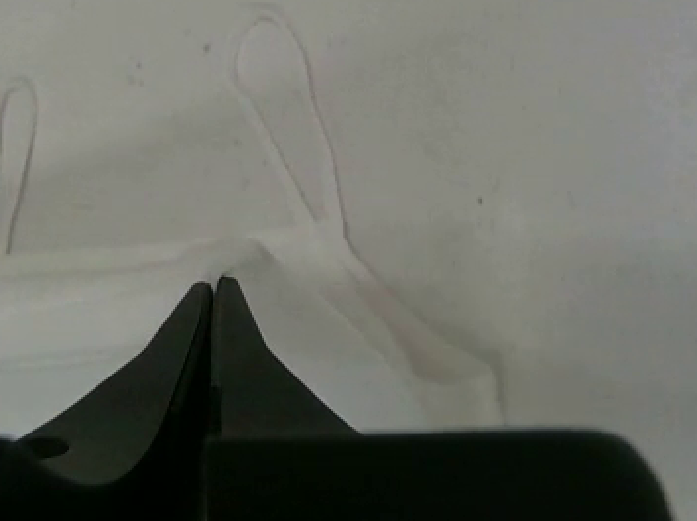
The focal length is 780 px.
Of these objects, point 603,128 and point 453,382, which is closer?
point 603,128

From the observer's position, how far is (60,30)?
0.362 metres

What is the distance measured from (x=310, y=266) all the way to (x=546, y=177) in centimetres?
9.2

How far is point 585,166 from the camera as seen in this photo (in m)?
0.247

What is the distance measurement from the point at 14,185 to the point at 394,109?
21.5 cm

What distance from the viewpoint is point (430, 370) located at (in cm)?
27.1

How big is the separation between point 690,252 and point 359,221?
0.106 metres

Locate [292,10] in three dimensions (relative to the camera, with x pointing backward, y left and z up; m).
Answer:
(-0.297, 0.022, 0.098)

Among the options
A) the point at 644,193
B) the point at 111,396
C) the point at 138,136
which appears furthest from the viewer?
the point at 138,136

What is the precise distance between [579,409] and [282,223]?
12.3 cm

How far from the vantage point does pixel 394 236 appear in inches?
10.94

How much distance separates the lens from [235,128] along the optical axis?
1.019ft

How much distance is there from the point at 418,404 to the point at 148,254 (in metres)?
0.136

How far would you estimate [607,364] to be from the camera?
24.6 cm

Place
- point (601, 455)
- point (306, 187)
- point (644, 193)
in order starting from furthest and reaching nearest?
point (306, 187) → point (644, 193) → point (601, 455)

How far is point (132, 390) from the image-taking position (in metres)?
0.091

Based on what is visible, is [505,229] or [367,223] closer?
[505,229]

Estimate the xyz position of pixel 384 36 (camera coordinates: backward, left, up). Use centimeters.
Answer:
(-27.8, -1.3, 8.1)

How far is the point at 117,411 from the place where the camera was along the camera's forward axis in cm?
8.5

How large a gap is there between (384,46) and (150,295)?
0.144 metres

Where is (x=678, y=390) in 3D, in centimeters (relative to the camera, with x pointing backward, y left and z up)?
(-23.7, -9.2, -3.6)

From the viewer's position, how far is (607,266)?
24.5cm

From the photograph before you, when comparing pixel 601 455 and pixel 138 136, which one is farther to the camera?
pixel 138 136
